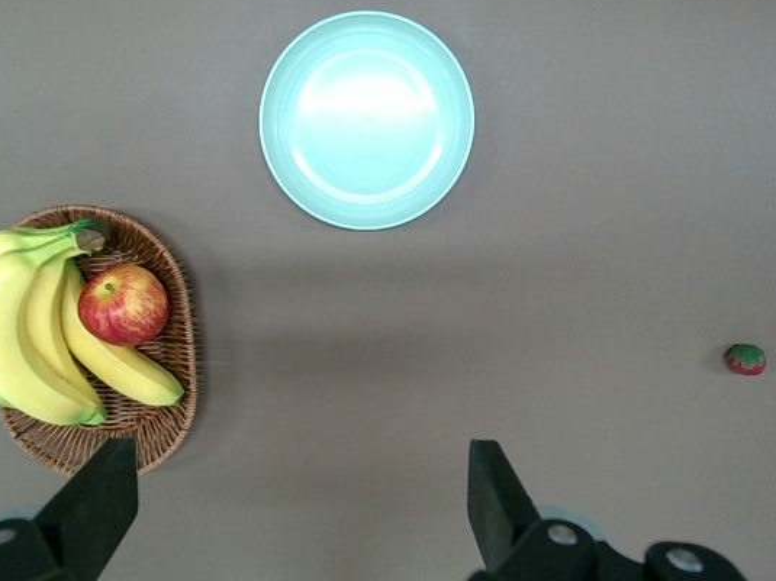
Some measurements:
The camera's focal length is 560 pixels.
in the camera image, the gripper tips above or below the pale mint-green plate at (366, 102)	Below.
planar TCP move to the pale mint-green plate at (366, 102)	0.035 m right, then 0.159 m up.
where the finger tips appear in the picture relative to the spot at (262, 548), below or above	Above.
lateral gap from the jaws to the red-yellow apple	0.180 m left.
